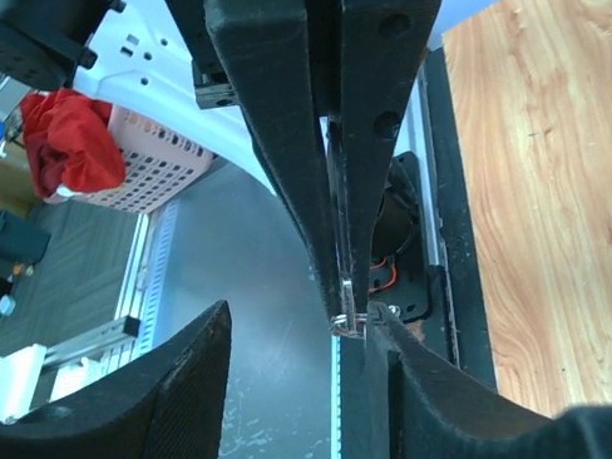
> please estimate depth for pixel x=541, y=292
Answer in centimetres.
From where the picture was taken, pixel x=541, y=292 is about 43 centimeters away.
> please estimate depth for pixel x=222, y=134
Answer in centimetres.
From where the picture was taken, pixel x=222, y=134 is about 42 centimeters away.
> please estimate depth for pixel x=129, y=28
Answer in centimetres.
From where the picture was taken, pixel x=129, y=28 is about 38 centimeters away.
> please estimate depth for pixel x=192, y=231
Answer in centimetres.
From where the picture was taken, pixel x=192, y=231 is about 86 centimeters away.
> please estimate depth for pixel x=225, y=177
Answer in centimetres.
From where the picture was taken, pixel x=225, y=177 is about 86 centimeters away.
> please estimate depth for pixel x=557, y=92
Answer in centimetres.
From where the picture was taken, pixel x=557, y=92 is about 51 centimeters away.
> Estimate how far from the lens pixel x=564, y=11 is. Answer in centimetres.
In camera coordinates, pixel x=564, y=11 has a depth of 55 centimeters.
